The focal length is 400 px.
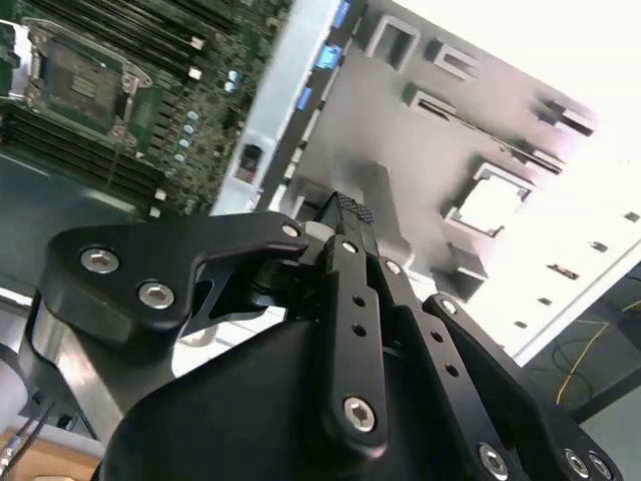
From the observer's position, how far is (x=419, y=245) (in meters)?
0.400

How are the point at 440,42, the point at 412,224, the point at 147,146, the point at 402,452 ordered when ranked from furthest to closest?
the point at 412,224, the point at 147,146, the point at 440,42, the point at 402,452

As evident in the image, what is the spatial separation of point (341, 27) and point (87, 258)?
0.937 ft

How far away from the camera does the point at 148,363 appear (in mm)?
72

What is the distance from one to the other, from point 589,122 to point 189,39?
0.318 meters

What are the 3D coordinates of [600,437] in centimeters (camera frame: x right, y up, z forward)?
(120.0, -85.2, 167.3)

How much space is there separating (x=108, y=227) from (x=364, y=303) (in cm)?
6.0

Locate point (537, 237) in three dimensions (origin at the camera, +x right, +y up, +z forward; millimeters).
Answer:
(219, 0, 396)

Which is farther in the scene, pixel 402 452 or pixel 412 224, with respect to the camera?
pixel 412 224

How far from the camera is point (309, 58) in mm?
168

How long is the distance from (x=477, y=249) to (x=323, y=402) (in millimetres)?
370

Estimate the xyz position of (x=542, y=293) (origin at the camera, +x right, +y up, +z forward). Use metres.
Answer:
(0.245, -0.061, 0.431)

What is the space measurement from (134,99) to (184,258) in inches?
11.80

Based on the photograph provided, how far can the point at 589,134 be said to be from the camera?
31.1 cm

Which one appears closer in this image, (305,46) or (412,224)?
(305,46)

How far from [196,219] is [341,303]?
42 millimetres

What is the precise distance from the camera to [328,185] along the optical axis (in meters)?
0.374

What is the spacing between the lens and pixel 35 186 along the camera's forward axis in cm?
34.7

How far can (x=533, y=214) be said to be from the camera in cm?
38.2

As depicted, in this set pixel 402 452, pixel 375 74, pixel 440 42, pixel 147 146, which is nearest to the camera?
pixel 402 452

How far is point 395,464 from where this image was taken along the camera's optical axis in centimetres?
6.6

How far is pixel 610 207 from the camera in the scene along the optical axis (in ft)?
1.232

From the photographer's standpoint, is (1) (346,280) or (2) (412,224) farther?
(2) (412,224)
